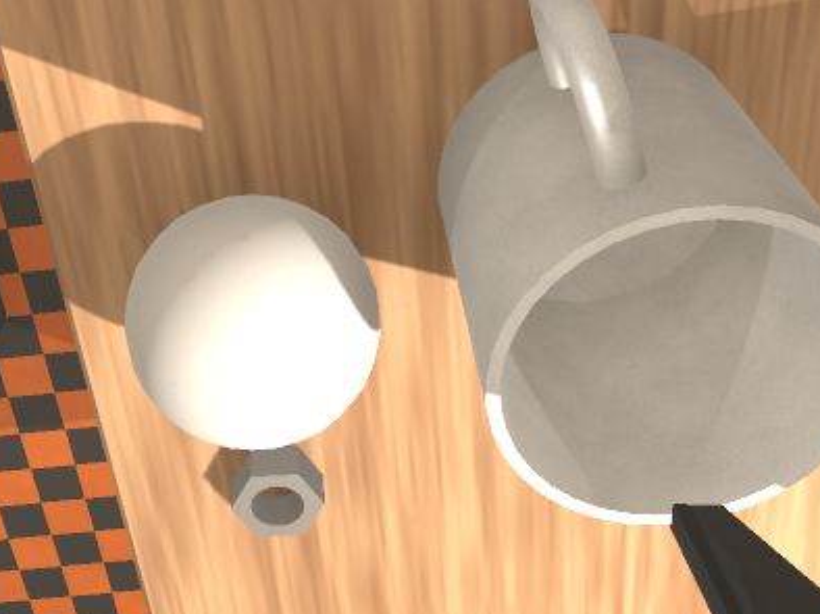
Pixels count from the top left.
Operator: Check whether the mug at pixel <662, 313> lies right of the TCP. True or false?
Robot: true
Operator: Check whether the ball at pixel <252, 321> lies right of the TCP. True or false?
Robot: false
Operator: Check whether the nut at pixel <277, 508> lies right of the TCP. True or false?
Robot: false
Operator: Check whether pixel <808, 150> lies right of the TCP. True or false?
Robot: true
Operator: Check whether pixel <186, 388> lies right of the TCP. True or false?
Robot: false
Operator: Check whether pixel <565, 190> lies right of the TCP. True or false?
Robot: true
